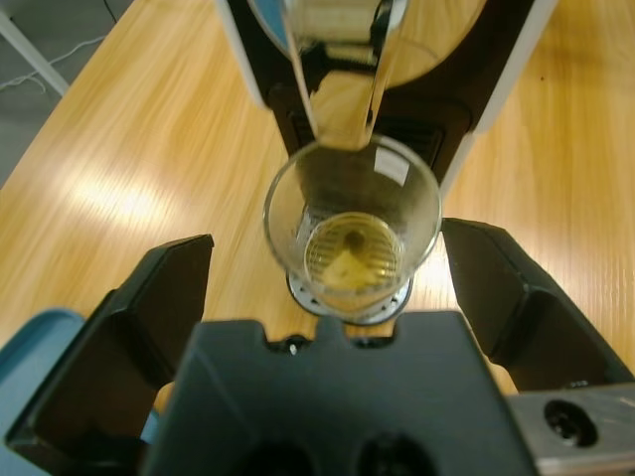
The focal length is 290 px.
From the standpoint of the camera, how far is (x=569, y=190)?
0.23 meters

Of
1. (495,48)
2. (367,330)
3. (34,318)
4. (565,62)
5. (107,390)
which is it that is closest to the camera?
(107,390)

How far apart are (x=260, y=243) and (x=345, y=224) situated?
0.08 m

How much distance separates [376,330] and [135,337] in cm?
15.9

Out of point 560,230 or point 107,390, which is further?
point 560,230

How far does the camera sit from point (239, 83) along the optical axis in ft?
1.04

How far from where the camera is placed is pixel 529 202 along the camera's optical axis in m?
0.23

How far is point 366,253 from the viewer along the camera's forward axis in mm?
191

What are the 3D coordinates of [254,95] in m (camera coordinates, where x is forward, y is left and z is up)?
(0.133, 0.027, 0.062)

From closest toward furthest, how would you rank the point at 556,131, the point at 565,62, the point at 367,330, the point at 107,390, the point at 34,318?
the point at 107,390 → the point at 367,330 → the point at 34,318 → the point at 556,131 → the point at 565,62

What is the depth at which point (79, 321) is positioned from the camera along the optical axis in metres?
0.23

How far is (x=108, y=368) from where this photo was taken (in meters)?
0.07

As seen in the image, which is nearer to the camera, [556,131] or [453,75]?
[453,75]

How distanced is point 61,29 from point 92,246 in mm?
2509

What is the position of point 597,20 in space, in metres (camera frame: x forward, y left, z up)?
(0.295, -0.291, 0.227)

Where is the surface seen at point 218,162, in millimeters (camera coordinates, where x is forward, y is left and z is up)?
(279, 91, 69)

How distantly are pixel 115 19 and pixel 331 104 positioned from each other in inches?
96.74

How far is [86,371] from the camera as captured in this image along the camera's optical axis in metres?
0.06

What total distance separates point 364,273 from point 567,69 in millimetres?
286

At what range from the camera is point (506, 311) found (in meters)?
0.08

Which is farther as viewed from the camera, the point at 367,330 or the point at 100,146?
the point at 100,146

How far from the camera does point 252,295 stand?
223 mm

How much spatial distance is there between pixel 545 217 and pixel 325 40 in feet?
0.74
